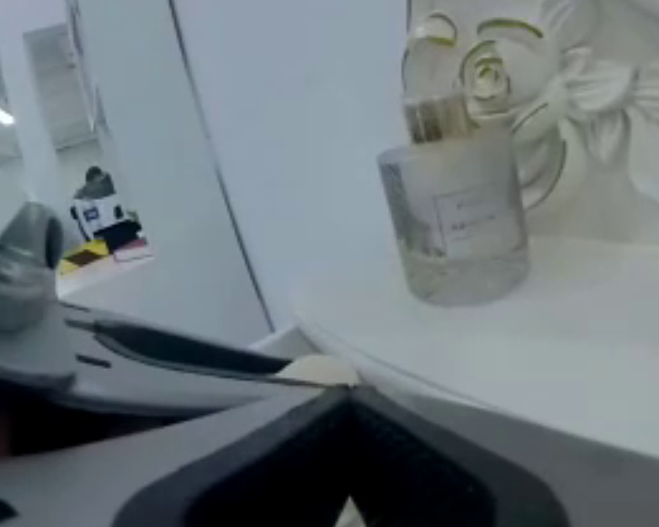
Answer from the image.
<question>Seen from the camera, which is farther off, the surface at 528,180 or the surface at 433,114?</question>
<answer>The surface at 528,180.</answer>
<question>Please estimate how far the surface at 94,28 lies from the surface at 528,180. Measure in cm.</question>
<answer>114.2 cm.</answer>
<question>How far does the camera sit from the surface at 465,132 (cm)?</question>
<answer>16.0 cm.</answer>
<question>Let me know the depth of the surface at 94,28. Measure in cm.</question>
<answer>82.6 cm.</answer>
